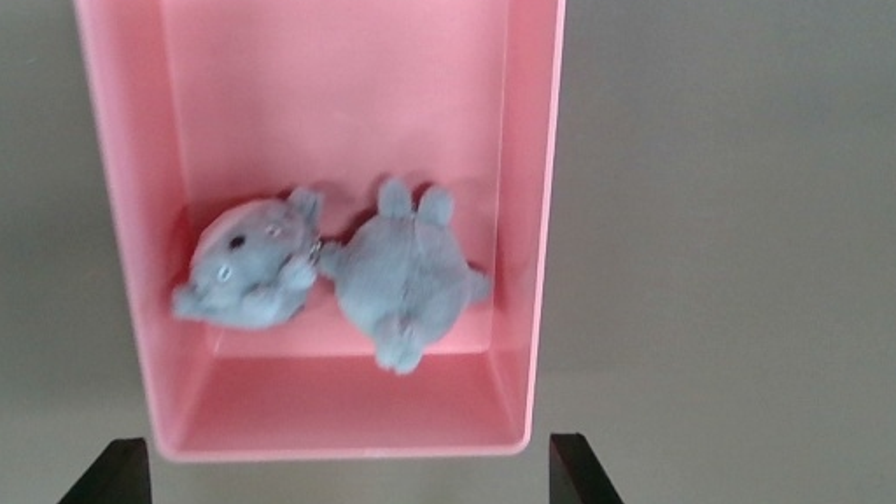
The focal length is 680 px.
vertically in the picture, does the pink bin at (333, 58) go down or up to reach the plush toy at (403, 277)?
down
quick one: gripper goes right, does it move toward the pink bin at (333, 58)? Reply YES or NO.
NO
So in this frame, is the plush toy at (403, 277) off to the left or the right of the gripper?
right
